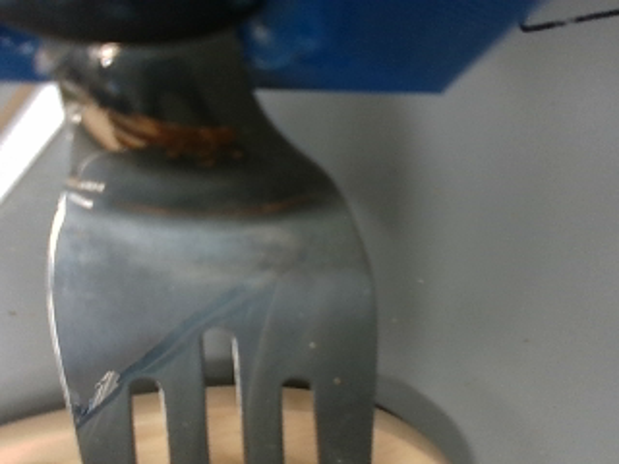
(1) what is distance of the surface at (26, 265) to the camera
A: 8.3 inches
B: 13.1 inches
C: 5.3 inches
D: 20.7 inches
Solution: C
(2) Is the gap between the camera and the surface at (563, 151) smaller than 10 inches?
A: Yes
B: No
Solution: A
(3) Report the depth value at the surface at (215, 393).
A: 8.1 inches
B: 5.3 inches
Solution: B
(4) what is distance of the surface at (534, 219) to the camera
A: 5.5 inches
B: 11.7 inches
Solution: A
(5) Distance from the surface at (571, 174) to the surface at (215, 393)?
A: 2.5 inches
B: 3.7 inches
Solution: B
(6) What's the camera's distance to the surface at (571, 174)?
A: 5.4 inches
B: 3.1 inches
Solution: A
